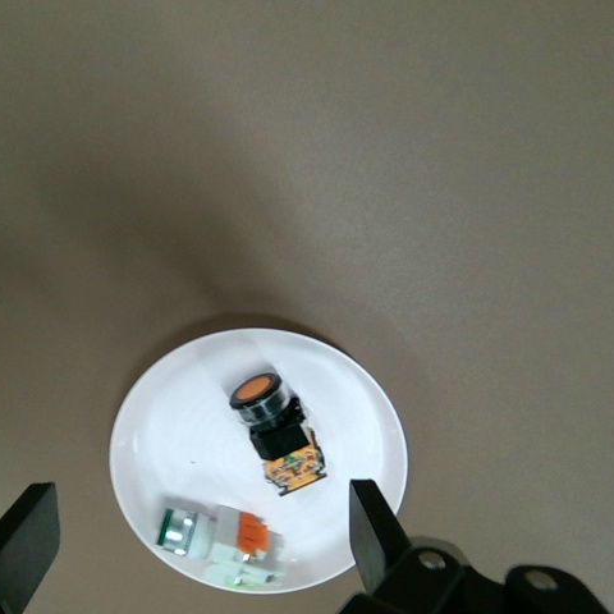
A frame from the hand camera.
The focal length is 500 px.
### how much to nudge the hand left or right for the white plate at (x=169, y=435)
Measure in m. Just the number. Count right as positive.
-0.031

### With a tolerance of 0.022 meters, is the gripper pointed at the orange switch at (x=274, y=429)? (yes/no)
No

### Compute the distance along the gripper's forward axis from the finger tips to the white plate at (x=169, y=435). Measure in m. Just the number.
0.155

### How deep is the orange switch at (x=274, y=429) relative to the fingertips, in the gripper's pointing direction, in m? Just the number.
0.122

